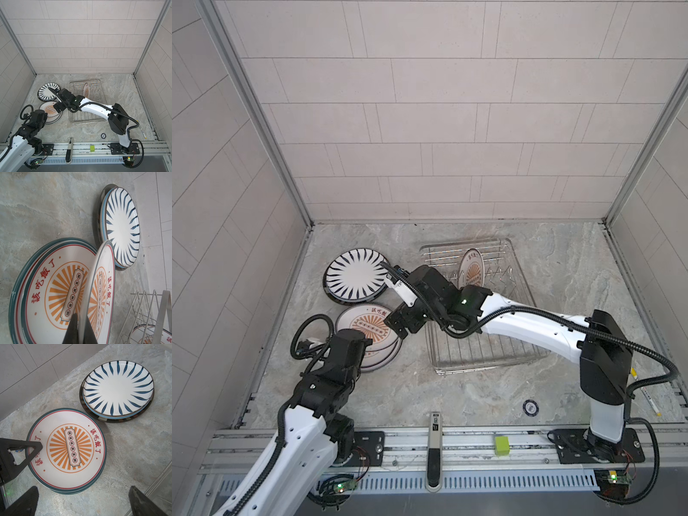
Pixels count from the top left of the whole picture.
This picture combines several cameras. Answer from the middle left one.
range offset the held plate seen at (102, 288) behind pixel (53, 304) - 0.035 meters
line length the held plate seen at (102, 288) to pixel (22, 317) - 0.125 meters
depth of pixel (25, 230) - 0.133 meters
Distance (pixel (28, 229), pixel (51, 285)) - 0.084 meters
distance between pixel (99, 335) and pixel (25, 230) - 0.210 meters
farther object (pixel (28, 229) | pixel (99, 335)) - Pixel (99, 335)
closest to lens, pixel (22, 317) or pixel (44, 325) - Pixel (22, 317)
